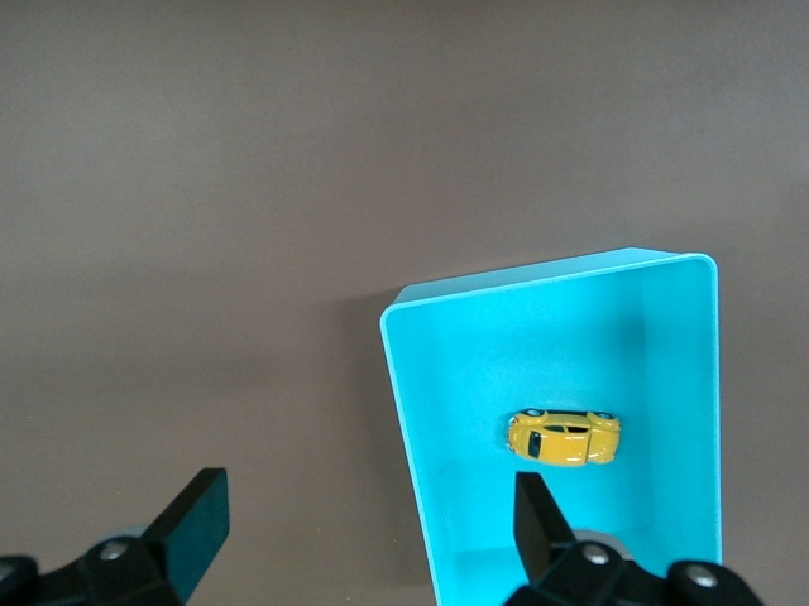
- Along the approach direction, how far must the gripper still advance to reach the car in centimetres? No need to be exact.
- 27 centimeters.
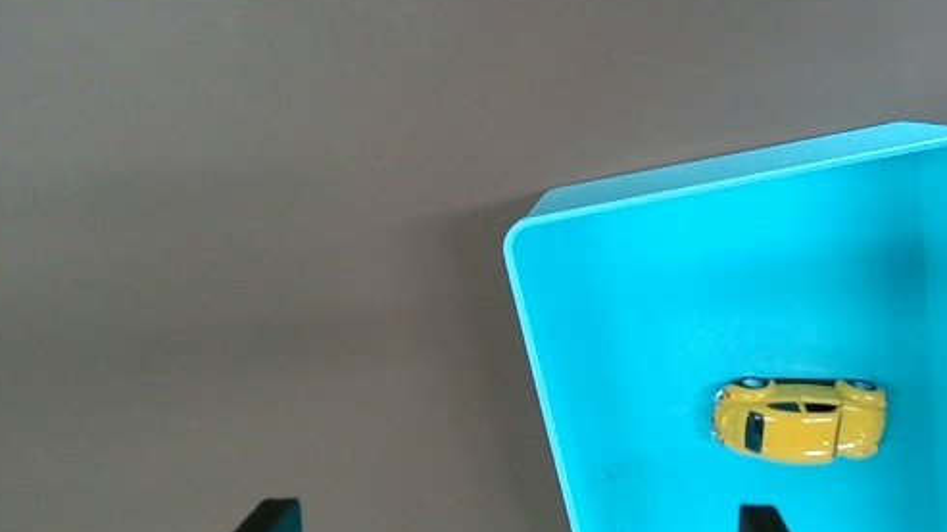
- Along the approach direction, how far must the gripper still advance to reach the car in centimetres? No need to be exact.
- 27 centimeters.
